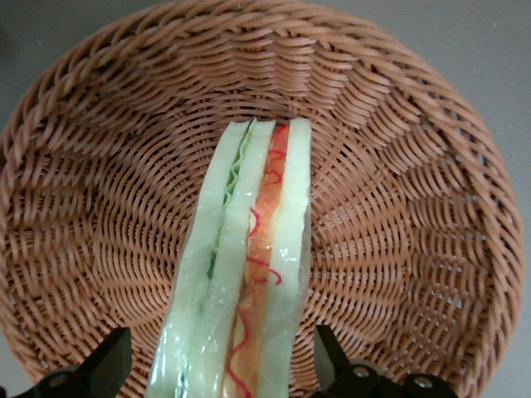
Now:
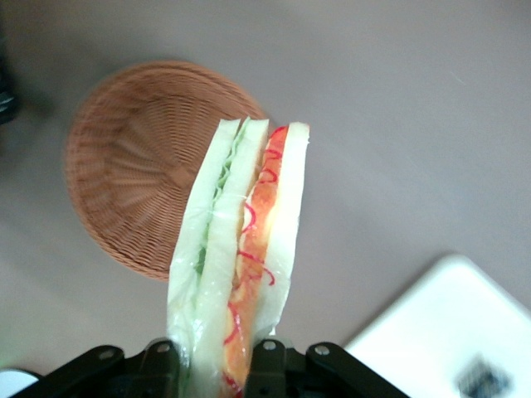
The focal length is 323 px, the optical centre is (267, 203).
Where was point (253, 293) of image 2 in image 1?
moved
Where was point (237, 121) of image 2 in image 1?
moved
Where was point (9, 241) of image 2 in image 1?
out of view
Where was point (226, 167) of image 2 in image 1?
moved
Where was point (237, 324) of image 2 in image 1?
moved
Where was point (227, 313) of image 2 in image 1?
moved
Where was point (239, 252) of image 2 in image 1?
moved
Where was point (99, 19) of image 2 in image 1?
out of view
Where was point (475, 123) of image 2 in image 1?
out of view
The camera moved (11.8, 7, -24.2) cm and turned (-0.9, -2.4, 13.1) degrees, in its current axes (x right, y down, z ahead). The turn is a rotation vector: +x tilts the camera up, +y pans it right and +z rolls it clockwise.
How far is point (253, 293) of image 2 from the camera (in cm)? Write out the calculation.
Match in image 1: it moved, so can't triangulate
Depth by eye ≈ 12.1 cm
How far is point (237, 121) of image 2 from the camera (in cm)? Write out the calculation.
Match in image 1: it moved, so can't triangulate
Depth by eye ≈ 16.9 cm
